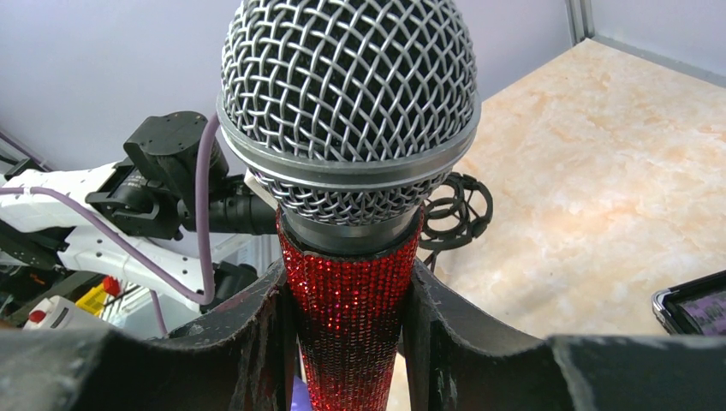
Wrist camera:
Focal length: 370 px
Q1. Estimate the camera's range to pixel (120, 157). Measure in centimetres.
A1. Looks like 70.3 centimetres.

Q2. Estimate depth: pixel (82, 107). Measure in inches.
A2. Roughly 25.1 inches.

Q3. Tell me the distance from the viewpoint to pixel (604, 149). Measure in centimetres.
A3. Looks like 52.8 centimetres.

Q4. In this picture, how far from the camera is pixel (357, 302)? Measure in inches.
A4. 3.9 inches or so.

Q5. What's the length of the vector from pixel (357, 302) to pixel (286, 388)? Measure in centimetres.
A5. Close to 3.2 centimetres.

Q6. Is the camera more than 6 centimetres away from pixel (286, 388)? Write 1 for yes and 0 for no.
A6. 1

